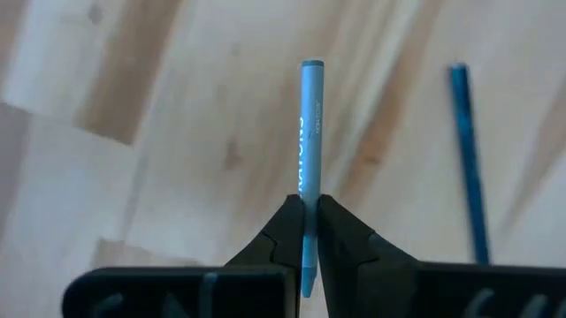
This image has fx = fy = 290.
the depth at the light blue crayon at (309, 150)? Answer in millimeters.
Around 94 mm.
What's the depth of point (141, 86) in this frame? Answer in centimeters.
Maybe 10.6 cm.
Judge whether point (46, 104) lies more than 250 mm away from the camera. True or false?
False
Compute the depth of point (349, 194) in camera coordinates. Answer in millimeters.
133 mm from the camera.
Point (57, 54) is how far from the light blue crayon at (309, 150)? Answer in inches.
I get 3.7 in.
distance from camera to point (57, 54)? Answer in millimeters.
Estimated at 98 mm.
